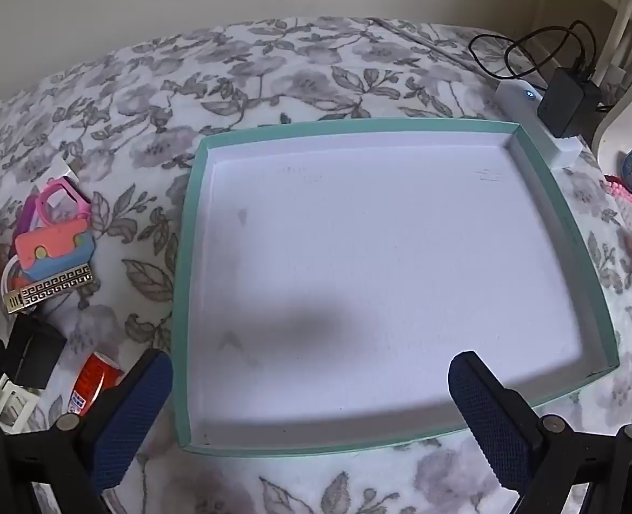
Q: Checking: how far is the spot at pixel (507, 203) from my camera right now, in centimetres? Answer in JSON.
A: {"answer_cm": 24.4}
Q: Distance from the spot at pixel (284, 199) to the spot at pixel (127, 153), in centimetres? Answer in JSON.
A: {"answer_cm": 18.4}
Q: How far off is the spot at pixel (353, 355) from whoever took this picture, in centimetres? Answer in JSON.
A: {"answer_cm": 19.6}
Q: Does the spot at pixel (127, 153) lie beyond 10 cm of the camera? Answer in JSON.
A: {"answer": true}
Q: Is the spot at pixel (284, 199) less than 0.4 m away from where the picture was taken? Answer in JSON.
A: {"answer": true}
